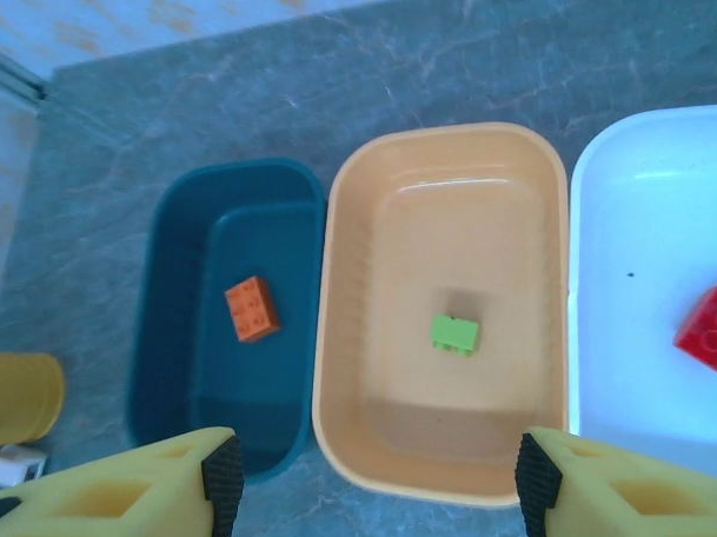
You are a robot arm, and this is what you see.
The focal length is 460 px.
Q: Suppose a coordinate system puts the red lego at pixel [714, 335] at a higher x than the orange studded brick at pixel [250, 303]. Toward which image side, right or left, does x increase?
A: right
Q: Which side should I shove the orange studded brick at pixel [250, 303] from, left or right, so it slides out of the frame across the closer side edge?
A: right
Q: If this photo were mirrored by mistake, on which side of the red lego at pixel [714, 335] would the green lego at pixel [451, 332] appear, left or right?
A: right
